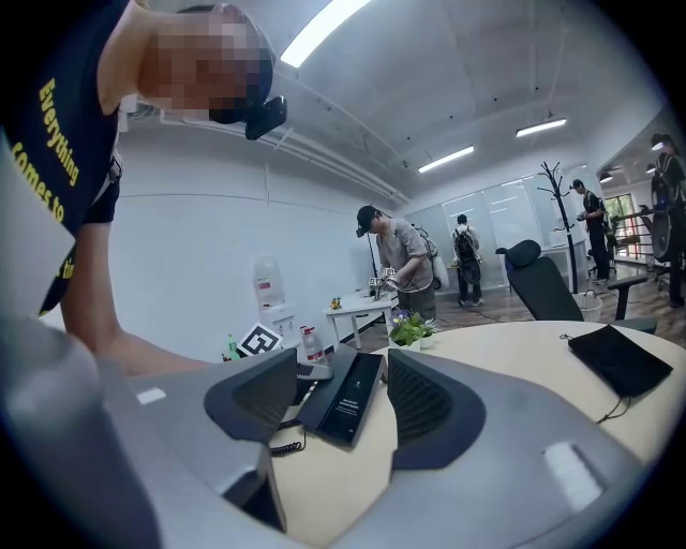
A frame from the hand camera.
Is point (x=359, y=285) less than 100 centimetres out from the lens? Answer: No.
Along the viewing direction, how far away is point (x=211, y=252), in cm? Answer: Approximately 136.4 centimetres.
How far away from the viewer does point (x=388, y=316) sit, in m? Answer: Approximately 1.247 metres.
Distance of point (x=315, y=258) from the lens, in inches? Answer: Approximately 89.6 inches.
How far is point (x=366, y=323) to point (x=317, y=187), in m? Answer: Approximately 2.551 metres.
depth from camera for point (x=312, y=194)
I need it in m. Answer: Approximately 2.435 metres.
